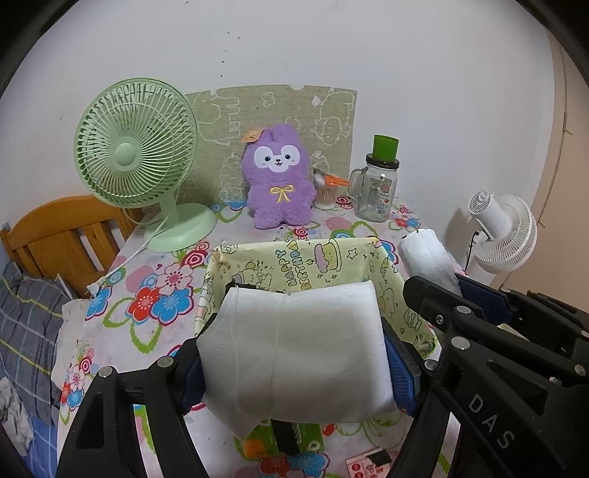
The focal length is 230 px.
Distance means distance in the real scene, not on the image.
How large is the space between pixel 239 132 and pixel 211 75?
158 mm

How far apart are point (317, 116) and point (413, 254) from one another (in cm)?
45.0

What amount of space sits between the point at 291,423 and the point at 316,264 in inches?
7.00

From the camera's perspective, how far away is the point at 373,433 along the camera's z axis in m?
0.171

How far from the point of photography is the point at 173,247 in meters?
0.391

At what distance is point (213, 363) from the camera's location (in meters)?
0.079

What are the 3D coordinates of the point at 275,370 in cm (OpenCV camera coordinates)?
(-0.8, 4.2, 7.7)

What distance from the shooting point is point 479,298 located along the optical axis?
0.097 meters

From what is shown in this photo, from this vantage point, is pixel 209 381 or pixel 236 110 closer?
pixel 209 381

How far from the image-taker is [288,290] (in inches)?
11.22

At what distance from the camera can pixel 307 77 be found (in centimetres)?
37.6

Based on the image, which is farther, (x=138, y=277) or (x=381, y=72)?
(x=381, y=72)

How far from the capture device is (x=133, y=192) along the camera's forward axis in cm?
27.1

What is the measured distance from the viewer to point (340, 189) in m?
0.502

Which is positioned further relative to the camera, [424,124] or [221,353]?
[424,124]

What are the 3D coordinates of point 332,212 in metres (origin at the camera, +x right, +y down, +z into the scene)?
(0.081, -0.101, 0.503)

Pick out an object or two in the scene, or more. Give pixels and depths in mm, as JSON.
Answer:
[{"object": "fan", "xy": [136, 162], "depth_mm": 239}, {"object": "white padded pack", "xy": [295, 346], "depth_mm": 87}]

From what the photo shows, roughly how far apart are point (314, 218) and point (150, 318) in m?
0.370
